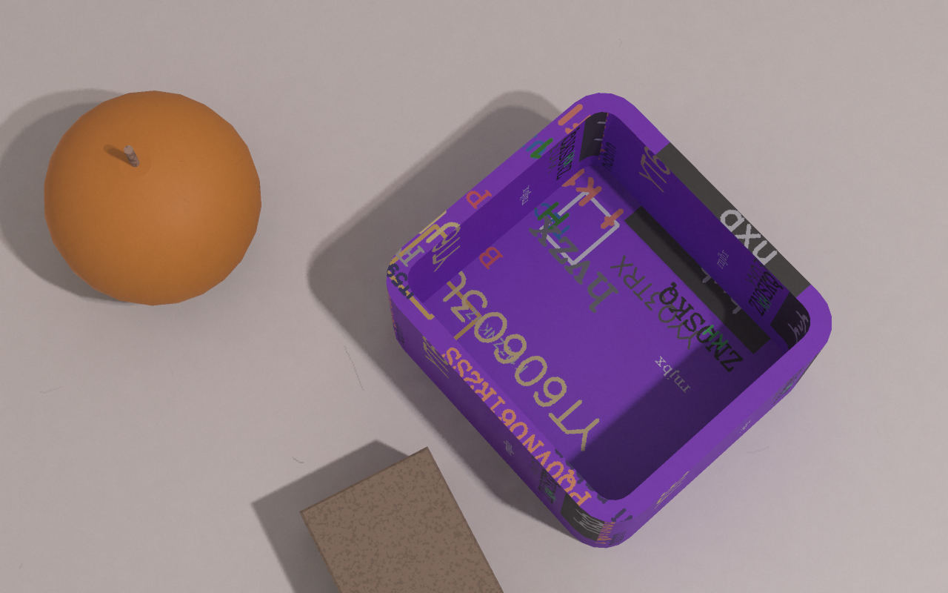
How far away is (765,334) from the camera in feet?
1.755

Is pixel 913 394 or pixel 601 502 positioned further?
pixel 913 394

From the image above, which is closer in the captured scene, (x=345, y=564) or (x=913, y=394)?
(x=345, y=564)

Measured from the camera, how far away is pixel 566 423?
0.527 metres

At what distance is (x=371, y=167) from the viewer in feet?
1.818

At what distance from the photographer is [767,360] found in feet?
1.747

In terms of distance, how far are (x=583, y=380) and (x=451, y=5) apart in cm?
13.3

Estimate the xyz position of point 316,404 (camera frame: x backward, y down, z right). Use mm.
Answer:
(-532, 33, -48)

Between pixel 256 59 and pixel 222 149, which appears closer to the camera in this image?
pixel 222 149

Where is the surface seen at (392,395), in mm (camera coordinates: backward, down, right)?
(-533, 30, -25)

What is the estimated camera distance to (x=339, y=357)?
0.536 m

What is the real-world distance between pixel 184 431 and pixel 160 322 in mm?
35

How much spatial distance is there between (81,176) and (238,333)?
74mm

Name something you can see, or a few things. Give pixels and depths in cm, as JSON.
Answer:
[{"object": "tray", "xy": [603, 317], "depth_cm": 53.6}]

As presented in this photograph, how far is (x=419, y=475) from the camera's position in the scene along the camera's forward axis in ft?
1.624

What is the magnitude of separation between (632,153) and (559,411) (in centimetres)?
8.0

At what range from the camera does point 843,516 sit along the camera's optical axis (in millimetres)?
522

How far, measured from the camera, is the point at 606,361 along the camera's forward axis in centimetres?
53.3
